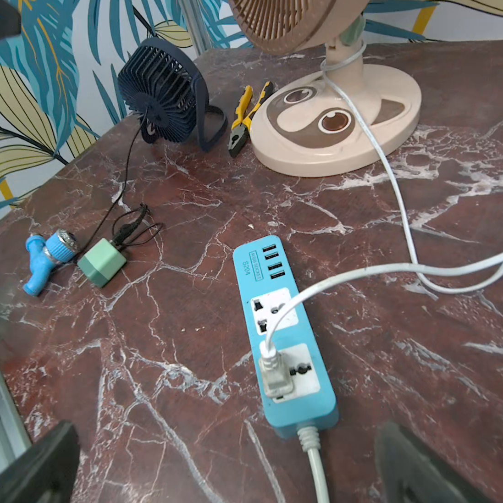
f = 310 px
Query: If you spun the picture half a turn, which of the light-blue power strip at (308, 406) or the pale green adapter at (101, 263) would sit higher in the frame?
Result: the light-blue power strip
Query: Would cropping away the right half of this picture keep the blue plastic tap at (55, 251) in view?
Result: yes
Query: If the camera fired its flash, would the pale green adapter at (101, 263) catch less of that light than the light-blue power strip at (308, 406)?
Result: yes
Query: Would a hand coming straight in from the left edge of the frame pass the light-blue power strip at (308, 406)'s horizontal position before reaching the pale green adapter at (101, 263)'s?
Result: no
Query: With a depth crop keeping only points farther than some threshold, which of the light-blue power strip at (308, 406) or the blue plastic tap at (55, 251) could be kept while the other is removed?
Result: the blue plastic tap
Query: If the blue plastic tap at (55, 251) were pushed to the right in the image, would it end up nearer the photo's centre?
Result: yes
